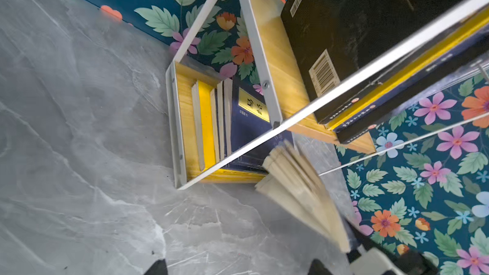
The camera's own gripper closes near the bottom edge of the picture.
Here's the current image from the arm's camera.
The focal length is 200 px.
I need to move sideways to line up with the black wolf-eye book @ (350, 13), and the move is 3.8 in right.
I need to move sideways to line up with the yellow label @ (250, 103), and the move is 0.9 in right.
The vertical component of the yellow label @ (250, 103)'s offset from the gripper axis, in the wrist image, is 0.1 in up.
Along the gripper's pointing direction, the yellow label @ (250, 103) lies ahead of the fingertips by 11.6 in.
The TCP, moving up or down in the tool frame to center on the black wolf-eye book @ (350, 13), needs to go 4.3 in up.
